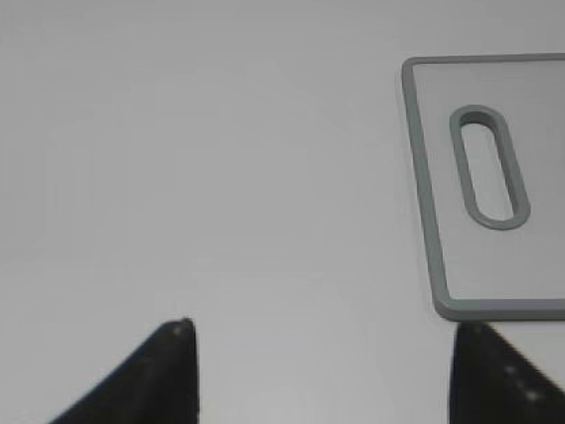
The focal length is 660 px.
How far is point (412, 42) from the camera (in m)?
0.545
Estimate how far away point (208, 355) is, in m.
0.373
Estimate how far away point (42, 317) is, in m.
0.392
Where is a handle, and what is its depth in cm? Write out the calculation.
Position in the image: (477, 114)
Edges: (459, 176), (517, 160)
Size in the image = sqrt((517 - 459)^2 + (176 - 160)^2) = 60 px
Actual size ≈ 4.1 cm
Distance = focal length * actual size / size in the image = 660 * 4.1 / 60 = 45.1 cm
